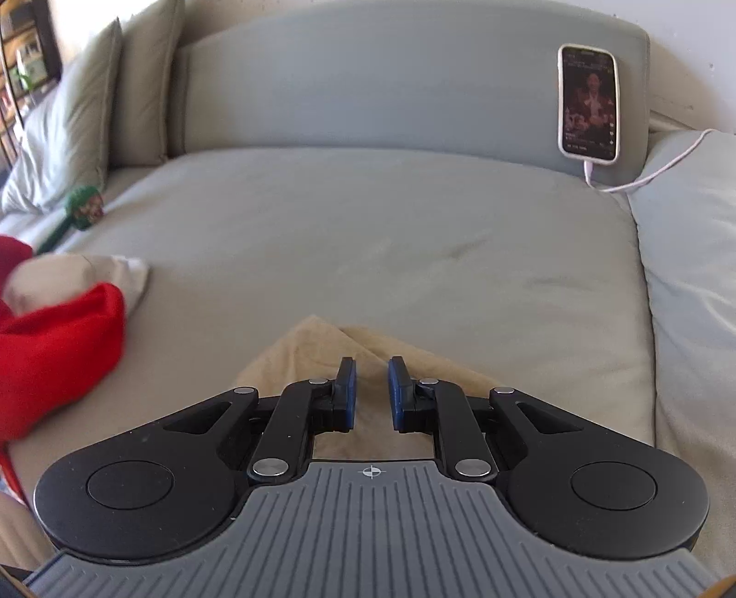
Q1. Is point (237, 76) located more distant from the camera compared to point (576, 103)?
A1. yes

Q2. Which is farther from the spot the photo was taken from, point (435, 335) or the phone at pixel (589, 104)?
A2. the phone at pixel (589, 104)

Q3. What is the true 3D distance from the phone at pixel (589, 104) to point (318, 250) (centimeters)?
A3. approximately 39.9 cm

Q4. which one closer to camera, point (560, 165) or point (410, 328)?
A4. point (410, 328)

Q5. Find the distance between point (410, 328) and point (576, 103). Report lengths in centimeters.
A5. approximately 37.7 cm

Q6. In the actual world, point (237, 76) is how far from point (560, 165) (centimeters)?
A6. approximately 58.7 cm

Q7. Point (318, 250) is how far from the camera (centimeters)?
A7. approximately 33.8 cm

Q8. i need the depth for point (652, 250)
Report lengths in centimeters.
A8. approximately 28.7 cm

